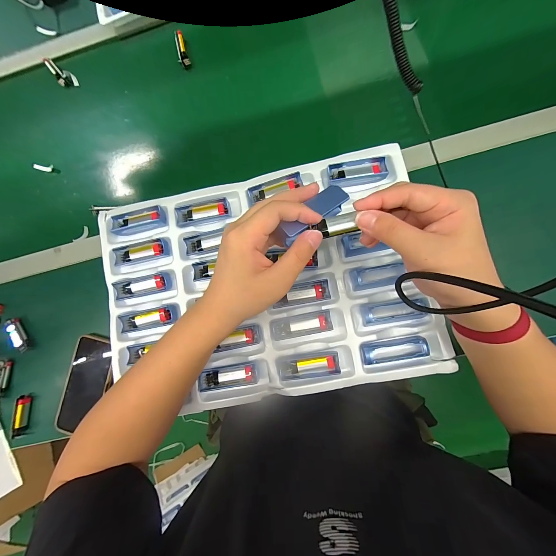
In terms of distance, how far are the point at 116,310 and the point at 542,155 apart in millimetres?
770

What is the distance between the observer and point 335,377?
339 millimetres

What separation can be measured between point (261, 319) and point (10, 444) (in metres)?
0.50

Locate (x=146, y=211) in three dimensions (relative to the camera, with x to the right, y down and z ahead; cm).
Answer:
(-20.2, -10.3, 39.7)

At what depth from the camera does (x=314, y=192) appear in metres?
0.26

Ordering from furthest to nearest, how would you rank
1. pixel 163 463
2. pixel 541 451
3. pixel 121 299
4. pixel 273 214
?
1. pixel 163 463
2. pixel 121 299
3. pixel 541 451
4. pixel 273 214

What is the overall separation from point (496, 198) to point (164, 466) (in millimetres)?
1535

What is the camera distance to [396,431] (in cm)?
34.8

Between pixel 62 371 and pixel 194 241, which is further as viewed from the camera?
pixel 62 371

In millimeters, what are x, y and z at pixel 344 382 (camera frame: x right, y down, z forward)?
(87, 137, 339)

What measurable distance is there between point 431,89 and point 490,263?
0.40 meters

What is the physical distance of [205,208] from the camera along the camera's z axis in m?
0.38

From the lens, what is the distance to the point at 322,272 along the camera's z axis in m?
0.35

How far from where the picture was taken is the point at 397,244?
0.22 meters

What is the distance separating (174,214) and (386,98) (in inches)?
16.38

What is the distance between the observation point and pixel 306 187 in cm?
25.2

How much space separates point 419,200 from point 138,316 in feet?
1.24

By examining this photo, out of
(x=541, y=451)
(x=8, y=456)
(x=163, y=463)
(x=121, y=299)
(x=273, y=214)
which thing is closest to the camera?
(x=273, y=214)

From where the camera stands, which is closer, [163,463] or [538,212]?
[538,212]

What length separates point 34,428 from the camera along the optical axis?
467mm

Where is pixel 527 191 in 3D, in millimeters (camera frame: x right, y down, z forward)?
(465, -162, 482)

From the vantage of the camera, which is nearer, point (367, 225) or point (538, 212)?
point (367, 225)

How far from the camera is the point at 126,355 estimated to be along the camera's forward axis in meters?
0.37
